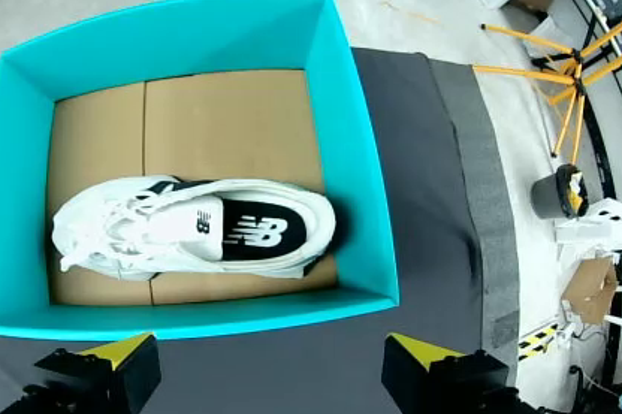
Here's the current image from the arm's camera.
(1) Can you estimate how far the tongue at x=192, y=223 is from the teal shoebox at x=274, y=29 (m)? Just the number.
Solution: 0.226
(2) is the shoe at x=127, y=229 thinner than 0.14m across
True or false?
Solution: true
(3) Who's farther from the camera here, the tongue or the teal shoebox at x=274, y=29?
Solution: teal shoebox
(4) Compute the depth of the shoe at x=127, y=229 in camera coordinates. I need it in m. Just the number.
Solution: 0.255
